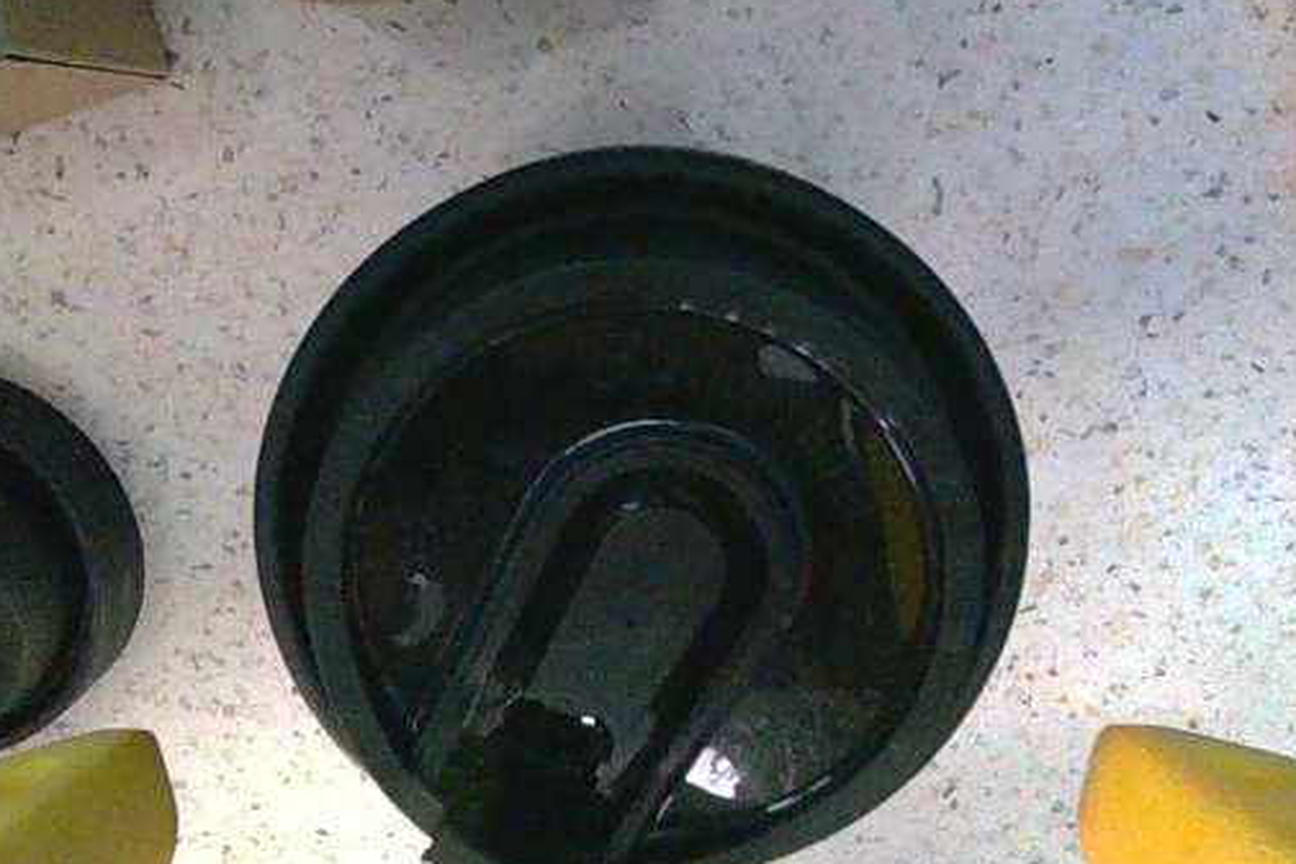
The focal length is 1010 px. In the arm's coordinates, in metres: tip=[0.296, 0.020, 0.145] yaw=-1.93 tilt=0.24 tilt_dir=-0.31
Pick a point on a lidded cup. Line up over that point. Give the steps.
Lidded cup: at (636, 515)
Where the gripper would land: (626, 696)
Offset right in the image ≈ 0.001 m
Offset up in the image ≈ 0.022 m
Image right, in the arm's axes = (cos(yaw), sin(yaw)) = (cos(-1.93), sin(-1.93)) = (-0.352, -0.936)
Image up, in the arm's axes = (-sin(yaw), cos(yaw)) = (0.936, -0.352)
Move = offset right · image right + offset up · image up = 0.001 · (-0.352, -0.936) + 0.022 · (0.936, -0.352) = (0.020, -0.009) m
New position = tip + move = (0.296, 0.020) + (0.020, -0.009) = (0.316, 0.011) m
Distance to move = √(0.020² + (-0.009)²) = 0.022 m
Lined up before moving (within 0.02 m)? 0.022 ≥ 0.02, so no
